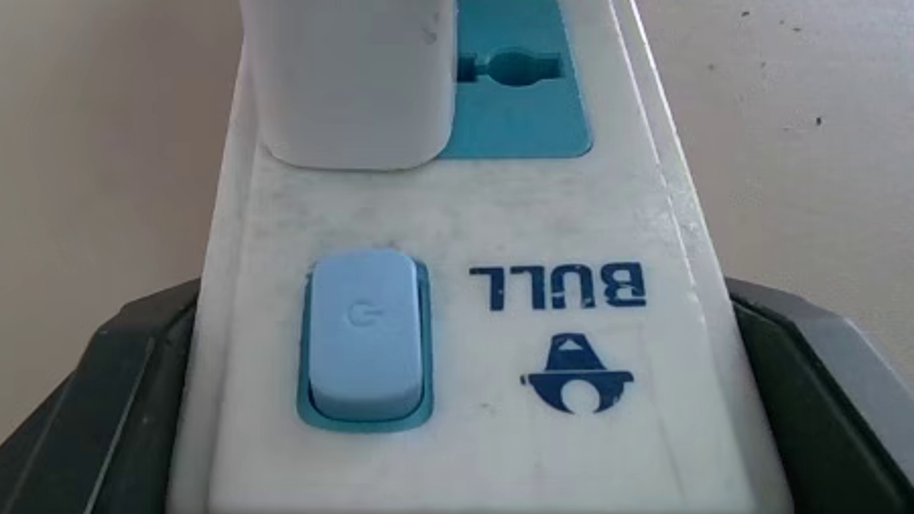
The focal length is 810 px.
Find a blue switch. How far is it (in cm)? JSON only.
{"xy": [366, 340], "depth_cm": 7.9}
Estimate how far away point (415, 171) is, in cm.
9.4
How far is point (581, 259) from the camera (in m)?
0.088
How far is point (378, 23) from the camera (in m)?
0.076
